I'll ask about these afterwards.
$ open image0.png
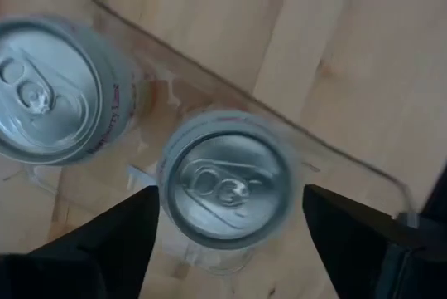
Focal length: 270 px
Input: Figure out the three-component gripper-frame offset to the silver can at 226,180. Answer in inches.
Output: 0.0 left, 0.2 up and 0.3 forward
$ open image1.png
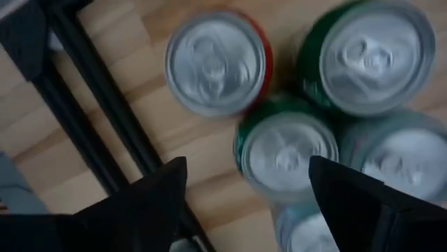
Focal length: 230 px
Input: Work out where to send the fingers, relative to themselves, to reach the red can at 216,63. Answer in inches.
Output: 0.6 left, 1.8 up and 1.1 forward
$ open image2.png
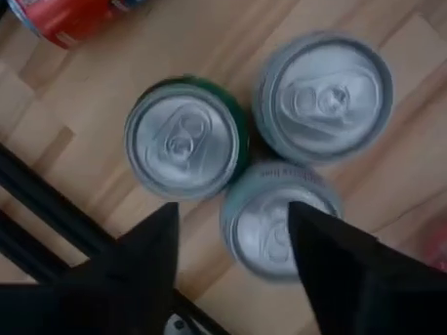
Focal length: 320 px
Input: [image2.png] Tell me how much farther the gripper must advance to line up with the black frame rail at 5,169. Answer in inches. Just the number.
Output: 6.0
